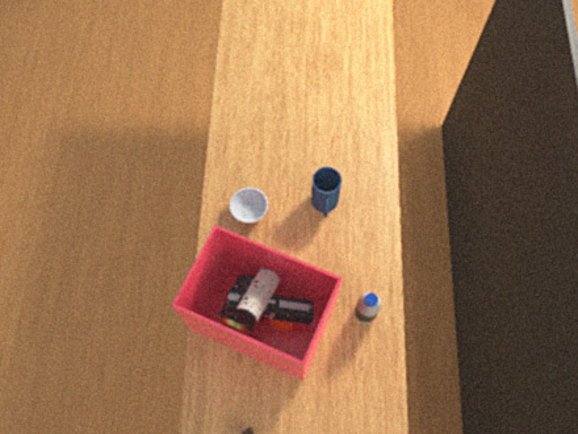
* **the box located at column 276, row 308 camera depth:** 126 centimeters
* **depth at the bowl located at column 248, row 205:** 149 centimeters
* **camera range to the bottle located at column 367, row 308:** 128 centimeters
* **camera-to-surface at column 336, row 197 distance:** 143 centimeters
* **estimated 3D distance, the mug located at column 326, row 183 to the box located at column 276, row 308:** 39 centimeters
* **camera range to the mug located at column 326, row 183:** 149 centimeters
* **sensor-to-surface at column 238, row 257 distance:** 135 centimeters
